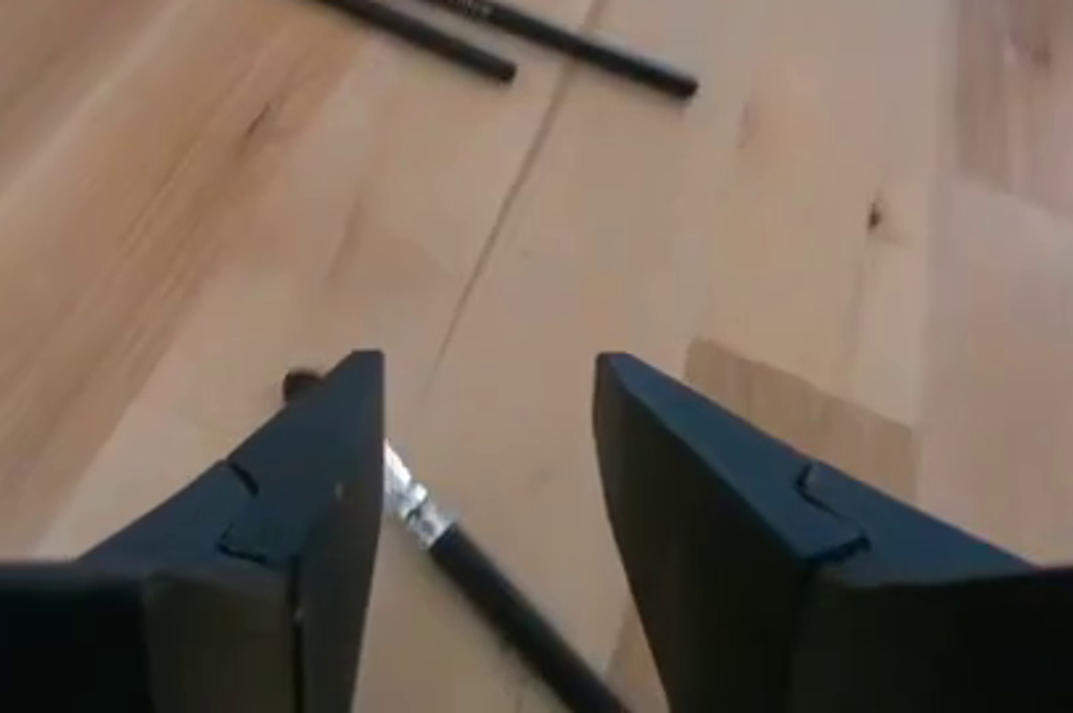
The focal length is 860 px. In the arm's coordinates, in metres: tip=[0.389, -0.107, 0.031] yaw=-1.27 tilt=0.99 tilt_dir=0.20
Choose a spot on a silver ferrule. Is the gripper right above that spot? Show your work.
Silver ferrule: at (408, 503)
Where the gripper would land: (447, 503)
Error right in the picture: about -0.007 m
Error up in the picture: about -0.001 m
Picture right, in the arm's axes = (cos(yaw), sin(yaw)) = (cos(-1.27), sin(-1.27)) = (0.296, -0.955)
Picture up, in the arm's axes = (-sin(yaw), cos(yaw)) = (0.955, 0.296)
Move = error right * picture right + error up * picture up = -0.007 * (0.296, -0.955) + (-0.001) * (0.955, 0.296) = (-0.003, 0.006) m
New position = tip + move = (0.389, -0.107) + (-0.003, 0.006) = (0.386, -0.101) m
Length of the move = sqrt((-0.003)^2 + 0.006^2) = 0.007 m
Lined up (within 0.02 m)? 0.007 < 0.02, so yes
